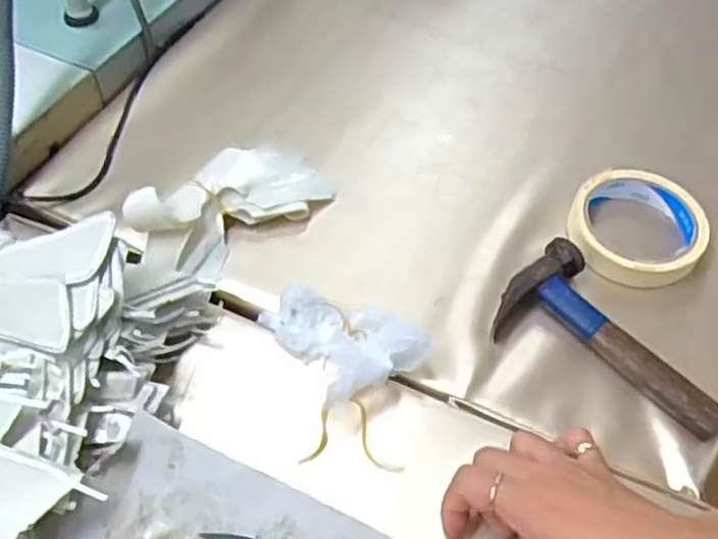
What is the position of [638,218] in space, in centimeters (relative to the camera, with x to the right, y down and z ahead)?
(21.6, -3.9, 59.0)

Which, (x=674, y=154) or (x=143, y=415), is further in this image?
(x=674, y=154)

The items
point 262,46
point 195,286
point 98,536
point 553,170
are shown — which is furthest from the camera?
point 262,46

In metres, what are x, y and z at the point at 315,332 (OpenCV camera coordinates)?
(-0.028, 0.041, 0.501)

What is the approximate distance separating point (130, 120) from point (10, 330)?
0.250m

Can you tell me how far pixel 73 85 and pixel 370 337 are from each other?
12.83 inches

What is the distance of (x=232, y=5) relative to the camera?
746 mm

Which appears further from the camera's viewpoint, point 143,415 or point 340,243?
point 340,243

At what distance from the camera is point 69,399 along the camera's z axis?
1.425ft

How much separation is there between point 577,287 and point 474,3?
12.80 inches

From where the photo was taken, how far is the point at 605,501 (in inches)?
15.12

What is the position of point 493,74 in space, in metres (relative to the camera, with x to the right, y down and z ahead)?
(0.118, -0.172, 0.672)

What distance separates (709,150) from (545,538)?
0.406 metres

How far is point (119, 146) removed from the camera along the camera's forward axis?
0.619m

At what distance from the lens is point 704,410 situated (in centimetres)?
47.8

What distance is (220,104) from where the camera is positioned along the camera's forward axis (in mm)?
649

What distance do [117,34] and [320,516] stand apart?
0.445 m

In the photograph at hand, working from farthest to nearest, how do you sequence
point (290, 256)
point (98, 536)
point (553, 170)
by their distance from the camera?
point (553, 170) > point (290, 256) > point (98, 536)

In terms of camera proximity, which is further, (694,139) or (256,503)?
(694,139)

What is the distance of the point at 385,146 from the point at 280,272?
148 mm

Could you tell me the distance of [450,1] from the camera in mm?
727

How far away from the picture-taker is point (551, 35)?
698 mm

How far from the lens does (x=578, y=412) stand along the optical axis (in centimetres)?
49.0
